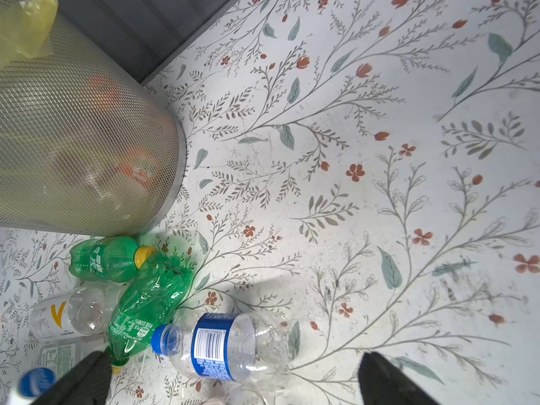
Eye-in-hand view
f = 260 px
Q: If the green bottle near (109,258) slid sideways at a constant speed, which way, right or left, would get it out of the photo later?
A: Right.
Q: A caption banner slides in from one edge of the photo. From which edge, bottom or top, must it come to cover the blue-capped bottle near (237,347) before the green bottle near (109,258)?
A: Bottom.
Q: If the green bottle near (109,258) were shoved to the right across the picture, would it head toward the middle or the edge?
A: The middle.
